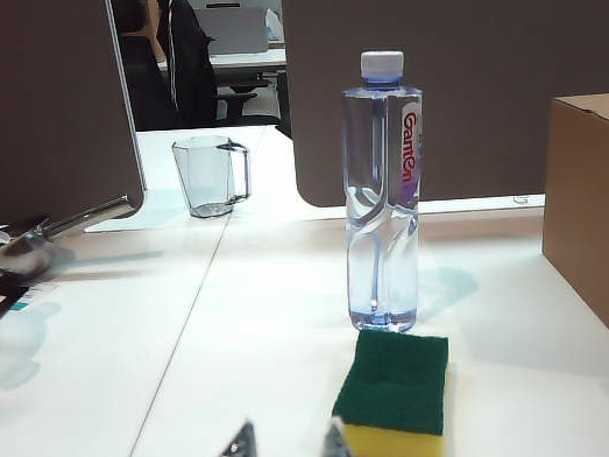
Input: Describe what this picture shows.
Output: A white desk holds a clear water bottle, a green and yellow sponge, a transparent cup with a handle and a cardboard box, with dark dividers and an office chair behind.
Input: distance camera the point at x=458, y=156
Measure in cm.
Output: It's about 68.7 cm away.
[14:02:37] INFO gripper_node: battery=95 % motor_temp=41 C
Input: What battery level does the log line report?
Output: 95 %
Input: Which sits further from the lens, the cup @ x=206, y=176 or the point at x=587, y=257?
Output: Farther: the cup @ x=206, y=176
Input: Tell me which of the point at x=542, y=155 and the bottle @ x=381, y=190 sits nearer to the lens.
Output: The bottle @ x=381, y=190 is nearer the lens.
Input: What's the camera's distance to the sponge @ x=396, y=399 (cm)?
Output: I'd say 34.0 cm.
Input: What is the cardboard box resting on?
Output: The white table
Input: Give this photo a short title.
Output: Everyday items on a white desk
